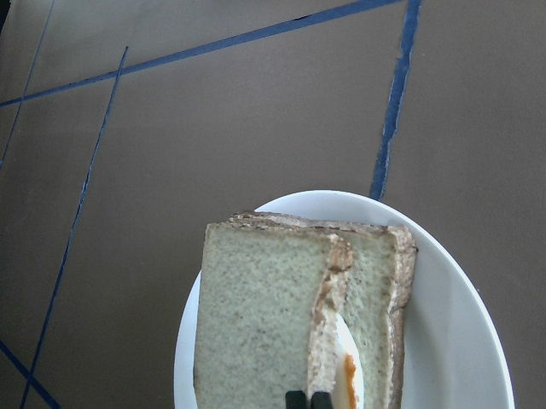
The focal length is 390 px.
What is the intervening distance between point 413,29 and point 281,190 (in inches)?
5.41

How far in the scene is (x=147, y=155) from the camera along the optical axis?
42.7cm

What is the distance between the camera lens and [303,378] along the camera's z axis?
15.1 cm

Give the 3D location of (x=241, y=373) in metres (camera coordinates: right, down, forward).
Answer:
(-0.013, 0.069, 0.160)

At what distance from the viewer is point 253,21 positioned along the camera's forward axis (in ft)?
1.190

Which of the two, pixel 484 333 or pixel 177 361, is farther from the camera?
pixel 177 361

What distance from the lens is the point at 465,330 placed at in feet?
0.550

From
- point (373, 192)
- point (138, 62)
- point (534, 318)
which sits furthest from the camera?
point (138, 62)

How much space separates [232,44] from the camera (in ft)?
1.232

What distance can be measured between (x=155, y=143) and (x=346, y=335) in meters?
0.315

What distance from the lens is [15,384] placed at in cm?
49.8

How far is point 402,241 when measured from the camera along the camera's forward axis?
0.176m

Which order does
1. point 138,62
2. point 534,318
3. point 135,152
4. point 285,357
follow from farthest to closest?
point 138,62, point 135,152, point 534,318, point 285,357

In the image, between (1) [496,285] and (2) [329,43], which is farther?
(2) [329,43]

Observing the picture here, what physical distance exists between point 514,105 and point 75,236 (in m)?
0.478

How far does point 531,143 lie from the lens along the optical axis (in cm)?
19.5

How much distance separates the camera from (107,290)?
411mm

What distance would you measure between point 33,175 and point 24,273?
16.5 centimetres

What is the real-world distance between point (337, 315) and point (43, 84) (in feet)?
2.535

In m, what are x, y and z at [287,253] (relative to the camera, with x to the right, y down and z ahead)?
(0.005, 0.020, 0.158)

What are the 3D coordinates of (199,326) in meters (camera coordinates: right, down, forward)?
(-0.032, 0.053, 0.170)

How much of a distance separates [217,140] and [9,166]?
587mm

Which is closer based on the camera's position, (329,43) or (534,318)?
(534,318)
